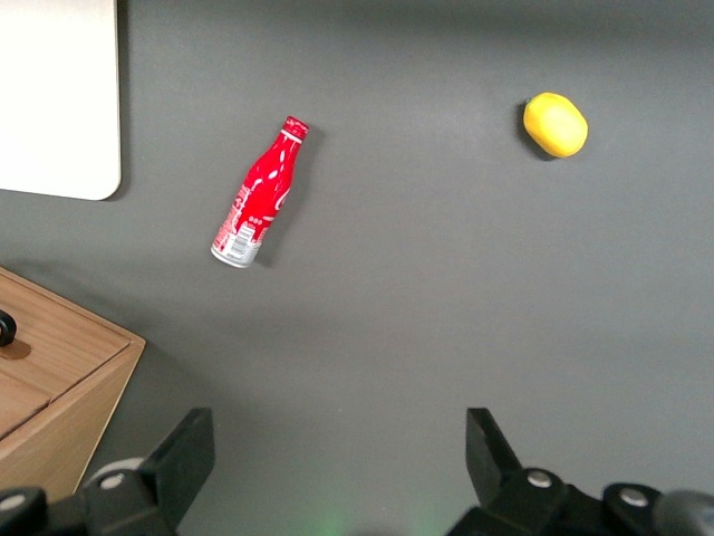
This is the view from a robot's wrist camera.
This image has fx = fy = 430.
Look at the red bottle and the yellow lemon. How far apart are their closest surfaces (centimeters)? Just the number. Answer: 24.9
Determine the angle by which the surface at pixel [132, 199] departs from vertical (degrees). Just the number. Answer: 90
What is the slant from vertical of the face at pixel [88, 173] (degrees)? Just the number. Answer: 89
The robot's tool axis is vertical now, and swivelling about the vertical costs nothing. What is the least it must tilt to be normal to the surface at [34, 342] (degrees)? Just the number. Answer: 83
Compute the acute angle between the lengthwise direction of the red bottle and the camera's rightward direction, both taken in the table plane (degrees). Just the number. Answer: 60
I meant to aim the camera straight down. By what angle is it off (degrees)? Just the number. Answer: 14
